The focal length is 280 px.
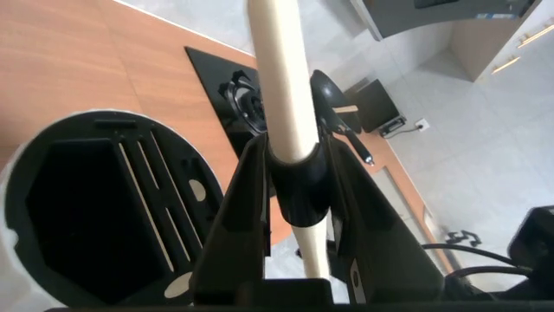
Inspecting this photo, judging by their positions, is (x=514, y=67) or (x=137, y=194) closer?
(x=137, y=194)

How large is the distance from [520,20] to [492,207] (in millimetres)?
1338

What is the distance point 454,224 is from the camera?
1.969 m

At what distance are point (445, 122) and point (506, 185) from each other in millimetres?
551

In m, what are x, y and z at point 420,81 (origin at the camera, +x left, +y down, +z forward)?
(-1.038, -0.566, 2.023)

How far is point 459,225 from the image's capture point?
195.6 cm

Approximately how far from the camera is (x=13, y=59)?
0.363m

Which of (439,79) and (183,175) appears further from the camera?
(439,79)

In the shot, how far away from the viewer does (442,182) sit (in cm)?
198.5

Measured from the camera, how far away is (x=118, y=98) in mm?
470

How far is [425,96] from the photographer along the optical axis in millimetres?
2012

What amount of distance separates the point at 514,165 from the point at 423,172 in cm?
52.8

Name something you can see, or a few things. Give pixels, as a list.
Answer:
- holder [86, 216]

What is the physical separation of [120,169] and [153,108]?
0.378 metres

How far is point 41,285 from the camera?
12.4cm

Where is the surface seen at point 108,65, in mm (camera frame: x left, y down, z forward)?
(295, -165, 489)

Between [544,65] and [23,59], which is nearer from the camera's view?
[23,59]

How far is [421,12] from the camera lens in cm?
89.1
